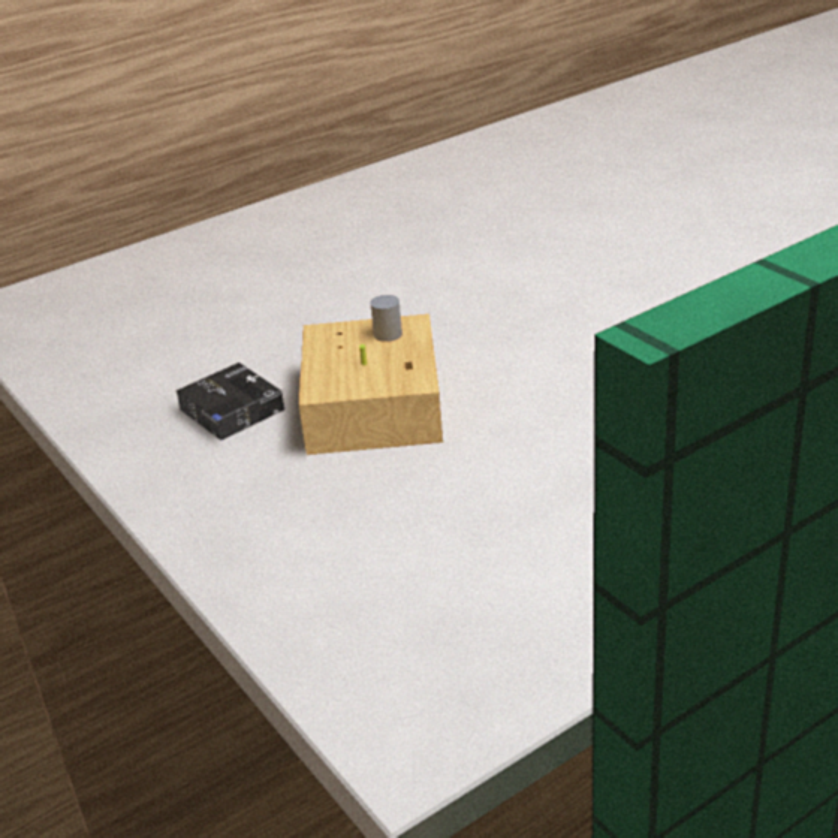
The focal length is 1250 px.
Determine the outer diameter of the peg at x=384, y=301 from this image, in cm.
2.3

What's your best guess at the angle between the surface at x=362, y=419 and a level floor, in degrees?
90

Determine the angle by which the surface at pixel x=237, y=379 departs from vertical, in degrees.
90

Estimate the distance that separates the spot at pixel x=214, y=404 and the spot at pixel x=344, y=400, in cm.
11.8

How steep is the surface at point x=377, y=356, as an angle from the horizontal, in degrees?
0

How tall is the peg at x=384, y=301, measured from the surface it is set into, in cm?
3.0

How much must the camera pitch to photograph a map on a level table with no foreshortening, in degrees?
56

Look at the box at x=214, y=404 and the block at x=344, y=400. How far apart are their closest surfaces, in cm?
1.8

